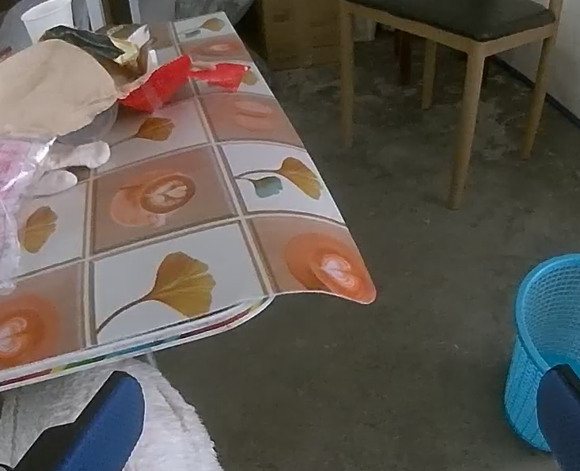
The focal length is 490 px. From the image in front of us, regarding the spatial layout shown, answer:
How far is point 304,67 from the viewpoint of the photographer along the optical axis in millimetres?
1668

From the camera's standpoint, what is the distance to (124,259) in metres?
0.282

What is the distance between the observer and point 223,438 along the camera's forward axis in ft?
2.280

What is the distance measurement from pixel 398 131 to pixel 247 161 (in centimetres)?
102.9

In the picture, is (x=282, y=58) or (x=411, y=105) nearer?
(x=411, y=105)

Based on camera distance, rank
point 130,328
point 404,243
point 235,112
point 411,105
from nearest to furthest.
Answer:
point 130,328 < point 235,112 < point 404,243 < point 411,105

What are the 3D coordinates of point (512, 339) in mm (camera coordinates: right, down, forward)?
(385, 182, 773)

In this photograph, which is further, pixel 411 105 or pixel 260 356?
pixel 411 105

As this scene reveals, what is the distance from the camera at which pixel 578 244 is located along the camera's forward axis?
3.031 feet

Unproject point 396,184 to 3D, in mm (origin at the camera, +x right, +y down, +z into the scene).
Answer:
(250, -120, 1121)

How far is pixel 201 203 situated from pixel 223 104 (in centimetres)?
15.4

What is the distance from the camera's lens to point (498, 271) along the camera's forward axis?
0.889 m

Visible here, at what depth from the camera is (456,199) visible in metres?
1.027

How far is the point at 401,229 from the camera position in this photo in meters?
1.004

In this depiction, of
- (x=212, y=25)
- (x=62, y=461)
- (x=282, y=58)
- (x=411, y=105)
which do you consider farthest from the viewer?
(x=282, y=58)

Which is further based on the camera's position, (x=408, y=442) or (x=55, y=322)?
(x=408, y=442)

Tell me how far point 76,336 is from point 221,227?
0.110 metres

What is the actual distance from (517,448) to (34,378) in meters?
0.665

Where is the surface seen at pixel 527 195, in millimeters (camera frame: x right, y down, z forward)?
(562, -96, 1058)

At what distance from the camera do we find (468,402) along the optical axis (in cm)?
69.6

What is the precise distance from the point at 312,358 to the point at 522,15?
80.6 cm

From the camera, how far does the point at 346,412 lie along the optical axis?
71.2 cm

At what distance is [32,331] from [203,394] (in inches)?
21.65
